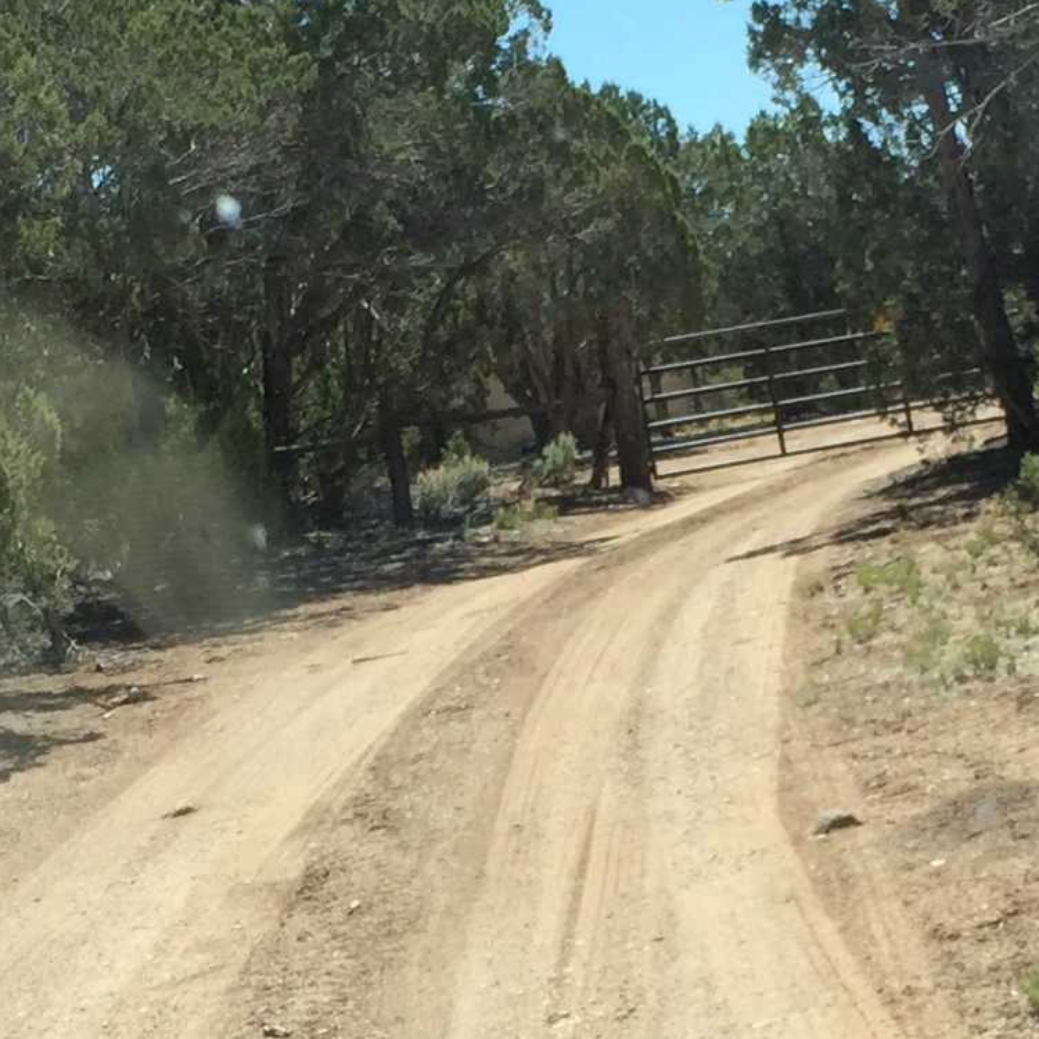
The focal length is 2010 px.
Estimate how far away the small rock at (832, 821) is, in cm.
854.7
